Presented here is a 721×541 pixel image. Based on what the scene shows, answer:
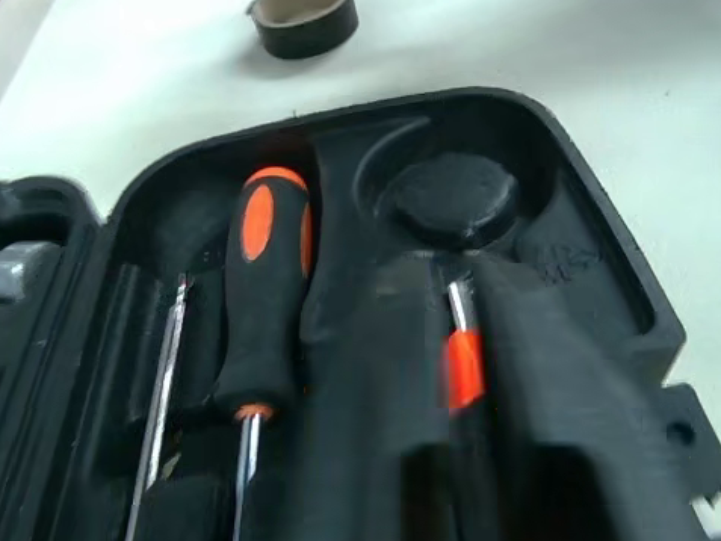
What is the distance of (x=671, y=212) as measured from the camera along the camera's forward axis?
6.77 inches

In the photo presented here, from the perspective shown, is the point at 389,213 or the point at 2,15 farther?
the point at 2,15

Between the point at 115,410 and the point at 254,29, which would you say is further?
the point at 254,29

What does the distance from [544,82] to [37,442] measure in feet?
0.656

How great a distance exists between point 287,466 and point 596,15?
225 mm

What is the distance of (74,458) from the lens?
0.139 meters

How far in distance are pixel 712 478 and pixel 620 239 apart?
2.23 inches

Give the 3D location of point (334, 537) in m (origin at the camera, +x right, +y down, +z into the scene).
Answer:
(-0.003, 0.028, 0.064)

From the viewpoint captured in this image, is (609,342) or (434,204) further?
(434,204)

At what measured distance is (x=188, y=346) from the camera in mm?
160

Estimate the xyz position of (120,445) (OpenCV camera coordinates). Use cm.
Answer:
(-5.5, 4.0, 14.5)

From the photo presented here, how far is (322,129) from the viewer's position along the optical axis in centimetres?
19.5

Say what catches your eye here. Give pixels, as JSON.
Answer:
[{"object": "small tape ring", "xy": [303, 15]}]

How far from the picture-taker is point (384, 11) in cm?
29.0

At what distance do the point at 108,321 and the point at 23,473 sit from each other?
4.3 centimetres

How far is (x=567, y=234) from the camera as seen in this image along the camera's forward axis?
149mm

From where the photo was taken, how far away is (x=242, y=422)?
139 mm

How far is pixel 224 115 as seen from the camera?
261 millimetres
